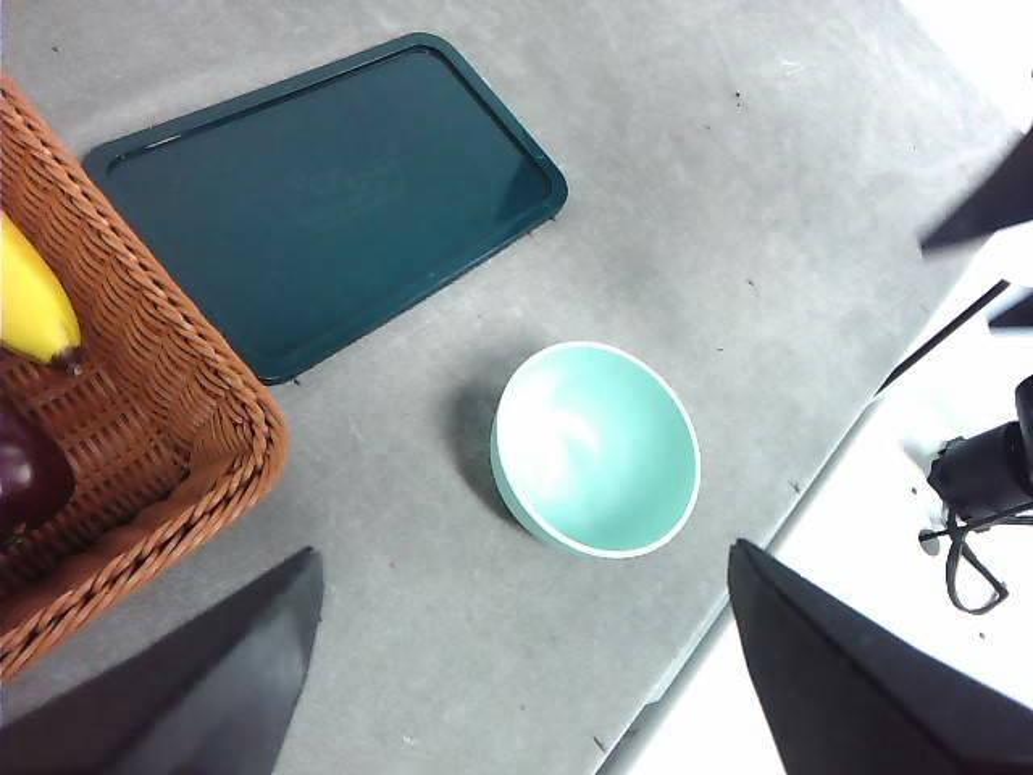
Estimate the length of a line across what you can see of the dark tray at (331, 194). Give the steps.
Real size ≈ 17.1 cm
Edges: (270, 84), (409, 309)
Size in pixels = √((409 − 270)² + (309 − 84)²) = 264 px
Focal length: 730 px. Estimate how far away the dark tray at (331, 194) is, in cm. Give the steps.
Distance from the camera = focal length × real size ÷ size in pixels = 730 × 17.1 ÷ 264 = 47.3 cm
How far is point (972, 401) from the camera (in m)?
0.601
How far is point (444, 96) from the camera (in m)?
0.515
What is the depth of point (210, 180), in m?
0.421
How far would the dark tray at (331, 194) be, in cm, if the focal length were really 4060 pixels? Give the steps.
Distance from the camera = focal length × real size ÷ size in pixels = 4060 × 17.1 ÷ 264 = 263.0 cm
